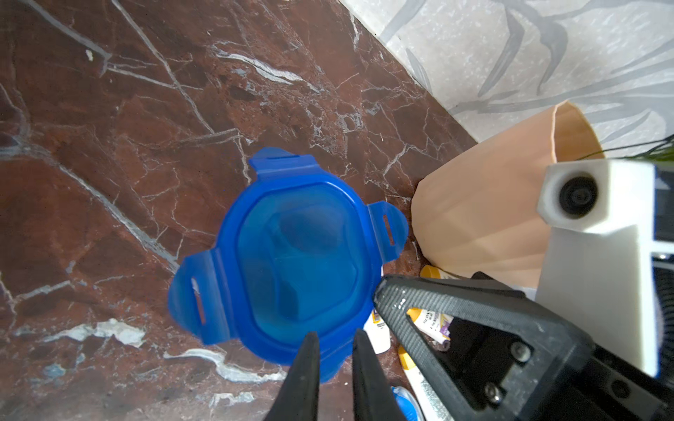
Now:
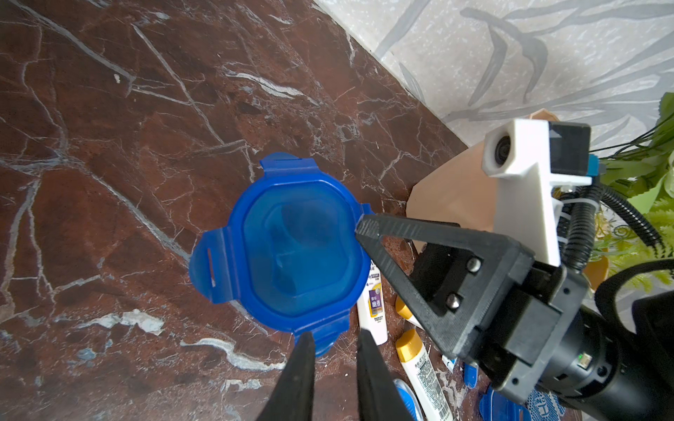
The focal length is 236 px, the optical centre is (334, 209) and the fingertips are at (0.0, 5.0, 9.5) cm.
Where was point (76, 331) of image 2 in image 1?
[42, 345]
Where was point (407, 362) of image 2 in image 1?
[410, 369]
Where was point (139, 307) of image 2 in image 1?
[116, 317]
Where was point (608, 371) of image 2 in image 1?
out of view
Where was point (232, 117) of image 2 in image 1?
[223, 103]
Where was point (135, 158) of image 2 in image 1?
[111, 147]
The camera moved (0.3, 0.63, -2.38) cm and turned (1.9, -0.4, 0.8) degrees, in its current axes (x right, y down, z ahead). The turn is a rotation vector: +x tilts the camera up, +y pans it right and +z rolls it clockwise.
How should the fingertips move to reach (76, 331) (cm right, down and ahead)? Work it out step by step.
Same point in image 1: (42, 345)
Lens distortion: small
Corrected for the turn = (42, 345) rotated by (-1.9, 0.4, -0.8) degrees = (42, 359)
Shift in x = 42 - 76 = -34 px
Pixels from centre = 42 - 334 = -292 px
Depth = (focal length * move right - pixels from centre * move ahead) / shift = (236 * 0.3 - (-292) * (-2.38)) / (-34) = (70.8 - 694.96) / (-34) = -624.16 / (-34) = 18.4 cm
Right of the camera: about -20.2 cm
Down from the camera: about 8.9 cm
Offset = (right, down, depth) - fingertips = (-20.2, 8.9, 18.4) - (0.0, 5.0, 9.5) = (-20.2, 3.9, 8.9) cm
If I closed now, would that point be between the fingertips? no
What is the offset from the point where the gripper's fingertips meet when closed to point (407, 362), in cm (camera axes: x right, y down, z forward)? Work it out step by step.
Same point in image 1: (410, 369)
Lens distortion: small
Corrected for the turn = (410, 369) rotated by (-1.9, 0.4, -0.8) degrees = (416, 380)
Shift in y = 380 - 362 = 18 px
Pixels from centre = 380 - 209 = 171 px
Depth = (focal length * move down - pixels from centre * move ahead) / shift = (236 * 0.63 - 171 * (-2.38)) / 18 = (148.68 - (-406.98)) / 18 = 555.66 / 18 = 30.9 cm
Right of the camera: about 9.5 cm
Down from the camera: about 18.7 cm
Offset = (right, down, depth) - fingertips = (9.5, 18.7, 30.9) - (0.0, 5.0, 9.5) = (9.5, 13.7, 21.4) cm
If I closed now, would that point be between the fingertips? no
